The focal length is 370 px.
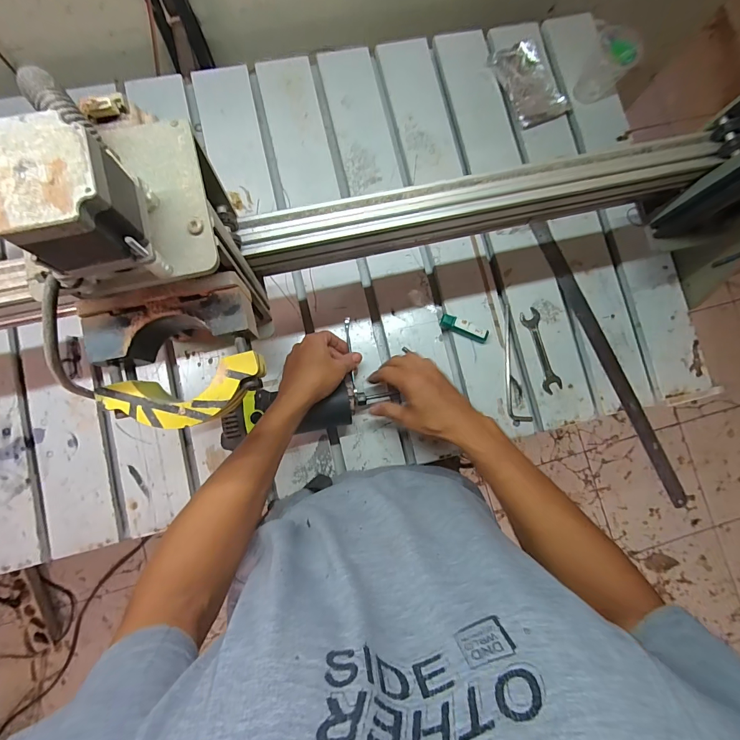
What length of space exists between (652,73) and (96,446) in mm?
1771

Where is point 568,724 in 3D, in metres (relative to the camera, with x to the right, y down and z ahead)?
(0.083, 0.149, 0.156)

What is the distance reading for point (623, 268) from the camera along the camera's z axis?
2.016 feet

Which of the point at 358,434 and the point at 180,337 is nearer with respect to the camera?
the point at 180,337

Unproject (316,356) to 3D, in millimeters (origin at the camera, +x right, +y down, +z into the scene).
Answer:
(-67, -17, 465)

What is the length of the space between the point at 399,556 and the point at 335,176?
21.93 inches

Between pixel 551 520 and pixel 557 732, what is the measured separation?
0.249 m

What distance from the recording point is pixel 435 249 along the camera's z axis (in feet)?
1.965

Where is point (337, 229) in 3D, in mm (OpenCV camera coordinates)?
(-33, -140, 372)

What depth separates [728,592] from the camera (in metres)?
1.309

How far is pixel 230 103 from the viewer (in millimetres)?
602

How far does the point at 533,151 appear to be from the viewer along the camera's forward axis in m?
0.620

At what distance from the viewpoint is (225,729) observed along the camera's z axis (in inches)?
6.49

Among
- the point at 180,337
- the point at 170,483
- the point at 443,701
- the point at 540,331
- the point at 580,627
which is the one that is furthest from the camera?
the point at 540,331

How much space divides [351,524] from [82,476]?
42.2 centimetres

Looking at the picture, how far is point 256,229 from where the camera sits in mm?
361

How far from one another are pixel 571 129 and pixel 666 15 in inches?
27.43

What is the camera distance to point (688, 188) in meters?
0.440

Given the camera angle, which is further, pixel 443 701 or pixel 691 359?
pixel 691 359

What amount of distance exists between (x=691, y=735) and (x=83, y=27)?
3.587 feet

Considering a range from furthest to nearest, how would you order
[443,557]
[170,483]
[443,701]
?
[170,483]
[443,557]
[443,701]

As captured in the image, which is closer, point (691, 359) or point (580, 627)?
point (580, 627)

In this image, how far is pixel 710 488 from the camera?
137.0 centimetres
